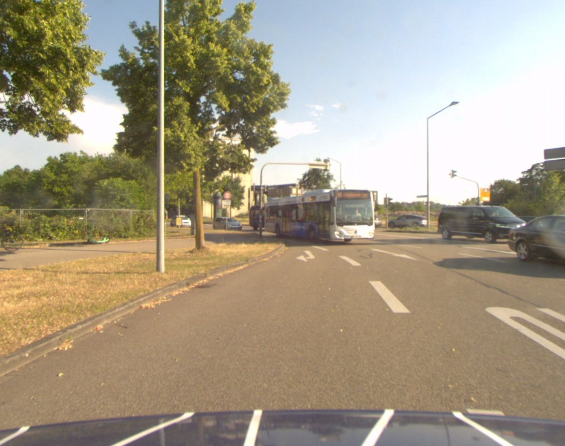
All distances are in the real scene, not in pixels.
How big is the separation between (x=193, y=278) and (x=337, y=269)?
4.52 metres

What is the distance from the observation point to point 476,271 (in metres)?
11.3

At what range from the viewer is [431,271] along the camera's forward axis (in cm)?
1144

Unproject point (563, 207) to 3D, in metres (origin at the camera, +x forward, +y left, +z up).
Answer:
(49.68, -34.03, 1.91)

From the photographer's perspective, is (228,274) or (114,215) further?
(114,215)

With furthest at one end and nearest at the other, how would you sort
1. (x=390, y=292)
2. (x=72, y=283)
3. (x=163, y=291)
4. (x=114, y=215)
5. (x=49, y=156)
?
(x=49, y=156)
(x=114, y=215)
(x=72, y=283)
(x=390, y=292)
(x=163, y=291)

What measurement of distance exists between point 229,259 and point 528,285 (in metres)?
8.70

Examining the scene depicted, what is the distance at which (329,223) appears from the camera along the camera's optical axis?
2116 cm

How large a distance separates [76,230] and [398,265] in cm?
1894

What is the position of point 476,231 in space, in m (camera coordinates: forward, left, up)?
(21.47, -10.27, -0.41)

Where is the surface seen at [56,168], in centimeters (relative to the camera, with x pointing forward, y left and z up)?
(5269, 3209, 762)

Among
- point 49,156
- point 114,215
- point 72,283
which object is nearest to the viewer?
point 72,283

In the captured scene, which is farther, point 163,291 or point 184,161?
point 184,161

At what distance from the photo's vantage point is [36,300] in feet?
22.9

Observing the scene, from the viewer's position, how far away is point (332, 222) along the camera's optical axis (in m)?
20.9

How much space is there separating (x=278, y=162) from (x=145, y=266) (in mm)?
17436

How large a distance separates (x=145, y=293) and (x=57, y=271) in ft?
14.6

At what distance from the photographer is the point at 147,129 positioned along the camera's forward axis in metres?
14.3

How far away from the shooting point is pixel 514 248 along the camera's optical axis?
13.1m

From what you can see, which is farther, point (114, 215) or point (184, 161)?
point (114, 215)

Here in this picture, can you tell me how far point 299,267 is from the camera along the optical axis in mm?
12483

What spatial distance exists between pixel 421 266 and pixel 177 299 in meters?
7.95

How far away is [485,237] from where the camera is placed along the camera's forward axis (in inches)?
827
